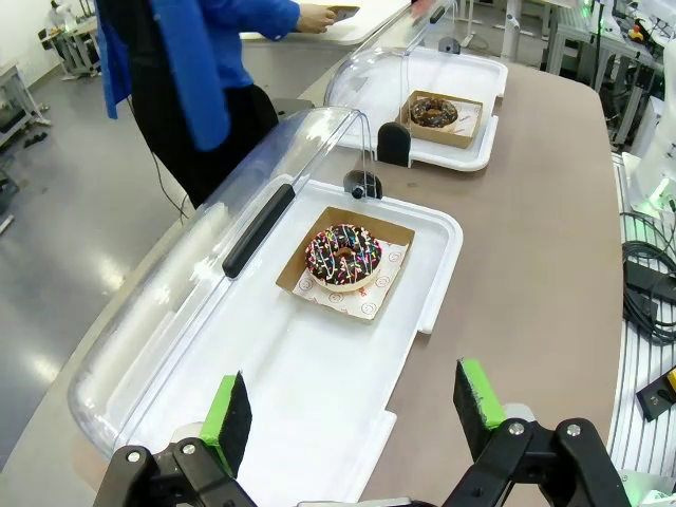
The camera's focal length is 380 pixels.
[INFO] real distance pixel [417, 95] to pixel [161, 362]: 26.5 inches
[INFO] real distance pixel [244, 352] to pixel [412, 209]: 11.5 inches
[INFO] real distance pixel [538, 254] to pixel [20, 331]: 91.4 inches
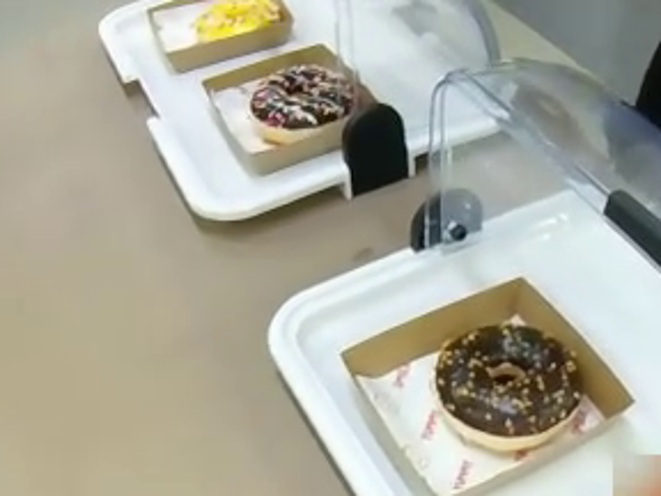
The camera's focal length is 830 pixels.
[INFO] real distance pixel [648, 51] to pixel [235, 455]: 97.3 inches
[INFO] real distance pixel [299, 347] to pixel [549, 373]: 6.6 inches
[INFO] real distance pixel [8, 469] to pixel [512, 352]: 13.9 inches
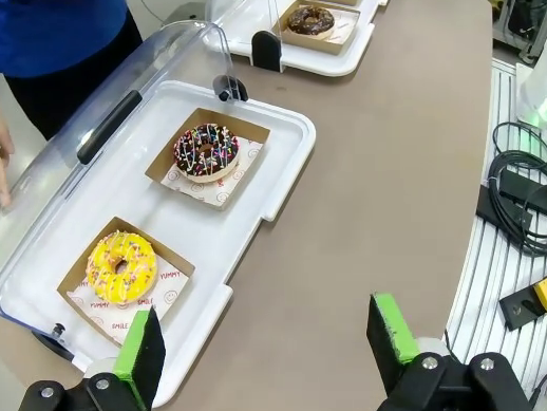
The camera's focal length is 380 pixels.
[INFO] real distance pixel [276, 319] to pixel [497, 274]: 16.8 inches
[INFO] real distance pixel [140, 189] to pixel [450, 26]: 28.1 inches
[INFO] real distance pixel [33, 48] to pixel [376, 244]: 26.7 inches
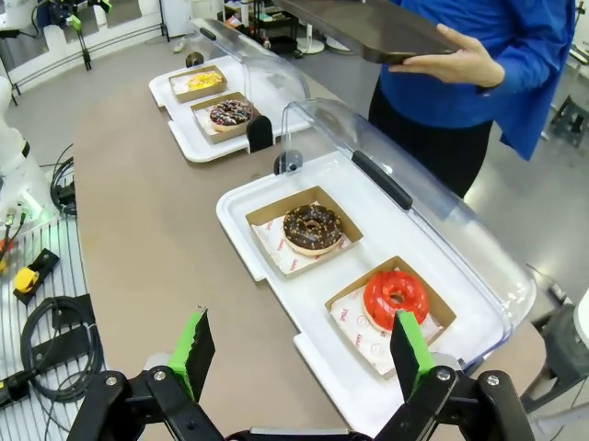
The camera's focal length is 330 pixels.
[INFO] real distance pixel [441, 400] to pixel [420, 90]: 27.8 inches
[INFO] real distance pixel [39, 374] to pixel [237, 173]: 23.3 inches
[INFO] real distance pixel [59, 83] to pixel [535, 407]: 187.2 inches
